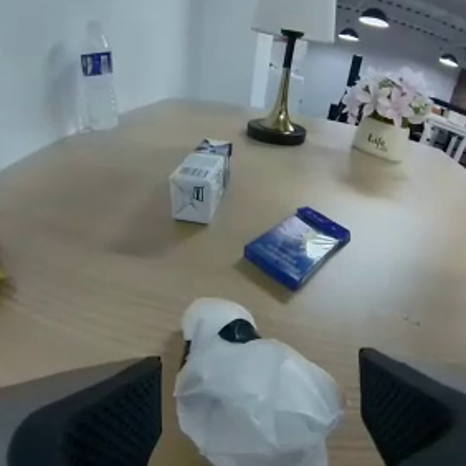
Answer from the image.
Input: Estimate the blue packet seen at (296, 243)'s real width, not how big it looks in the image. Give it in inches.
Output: 2.3 in.
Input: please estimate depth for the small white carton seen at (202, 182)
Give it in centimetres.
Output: 22.3 cm.
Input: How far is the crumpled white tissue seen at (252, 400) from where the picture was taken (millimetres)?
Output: 70 mm.
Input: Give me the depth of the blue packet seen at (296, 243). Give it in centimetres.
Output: 22.3 cm.
